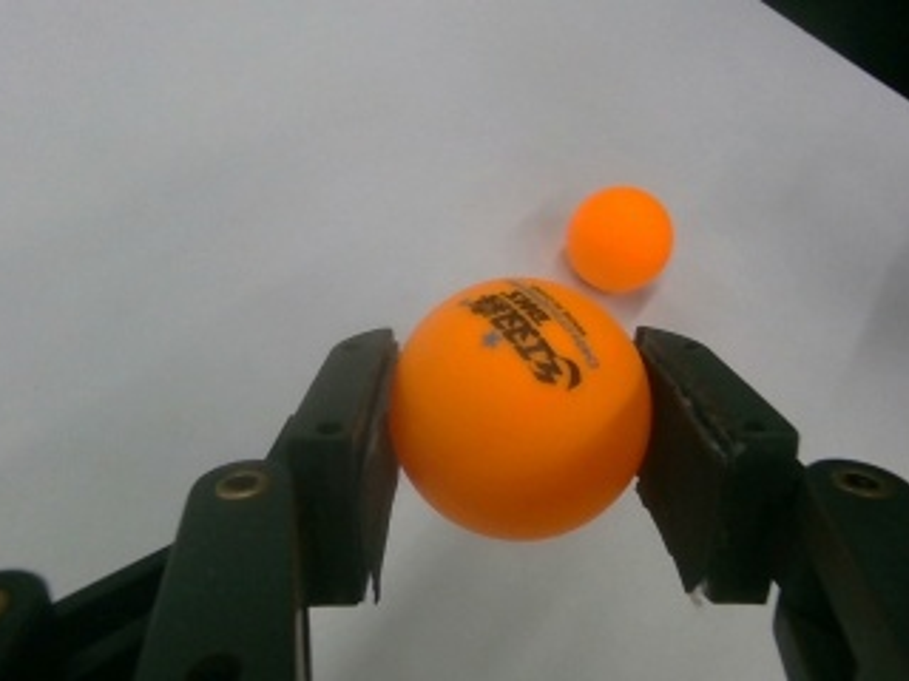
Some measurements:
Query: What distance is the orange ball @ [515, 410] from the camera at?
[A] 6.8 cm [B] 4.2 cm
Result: [A] 6.8 cm
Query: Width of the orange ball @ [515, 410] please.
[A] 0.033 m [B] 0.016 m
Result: [A] 0.033 m
